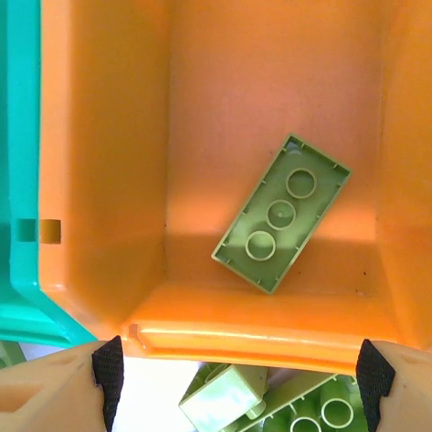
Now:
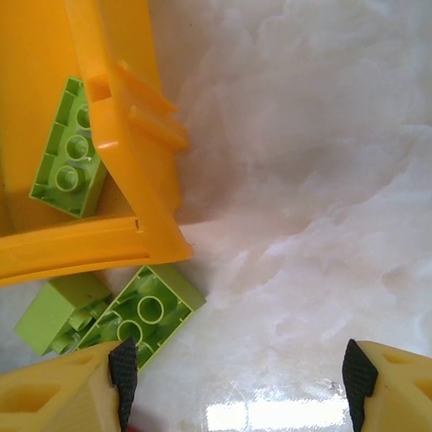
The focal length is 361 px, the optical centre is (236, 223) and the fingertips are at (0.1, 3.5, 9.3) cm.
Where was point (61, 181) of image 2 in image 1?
[253, 247]
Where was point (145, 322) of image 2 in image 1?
[328, 425]
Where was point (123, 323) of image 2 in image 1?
[300, 420]
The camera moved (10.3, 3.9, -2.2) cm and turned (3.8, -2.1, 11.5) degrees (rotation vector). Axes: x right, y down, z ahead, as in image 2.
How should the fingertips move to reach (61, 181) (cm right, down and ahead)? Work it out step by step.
Same point in image 1: (253, 247)
Lens distortion: small
Corrected for the turn = (253, 247) rotated by (-3.8, 2.1, -11.5) degrees = (273, 266)
Parallax in x = 273 - 61 = 212 px
Pixels from centre = 273 - 236 = 37 px
Depth = (focal length × move right - pixels from centre × move ahead) / parallax = (361 × 10.3 - 37 × (-2.2)) / 212 = (3718.3 - (-81.4)) / 212 = 3799.7 / 212 = 17.9 cm
Right of the camera = (x - centre x) × depth / focal length = (61 - 236) × 17.9 / 361 = -8.7 cm
Down from the camera = (y - centre y) × depth / focal length = (181 - 223) × 17.9 / 361 = -2.1 cm
Offset = (right, down, depth) - fingertips = (-8.7, -2.1, 17.9) - (0.1, 3.5, 9.3) = (-8.8, -5.6, 8.6) cm
Is that point where the fingertips would close? no
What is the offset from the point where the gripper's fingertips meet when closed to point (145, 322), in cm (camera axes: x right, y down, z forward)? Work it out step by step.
Same point in image 1: (328, 425)
Lens distortion: small
Corrected for the turn = (328, 425) rotated by (-3.8, 2.1, -11.5) degrees = (389, 435)
Parallax in x = 389 - 145 = 244 px
Pixels from centre = 389 - 236 = 153 px
Depth = (focal length × move right - pixels from centre × move ahead) / parallax = (361 × 10.3 - 153 × (-2.2)) / 244 = (3718.3 - (-336.6)) / 244 = 4054.9 / 244 = 16.6 cm
Right of the camera = (x - centre x) × depth / focal length = (145 - 236) × 16.6 / 361 = -4.2 cm
Down from the camera = (y - centre y) × depth / focal length = (322 - 223) × 16.6 / 361 = 4.6 cm
Offset = (right, down, depth) - fingertips = (-4.2, 4.6, 16.6) - (0.1, 3.5, 9.3) = (-4.3, 1.1, 7.3) cm
Is that point where the fingertips would close? no
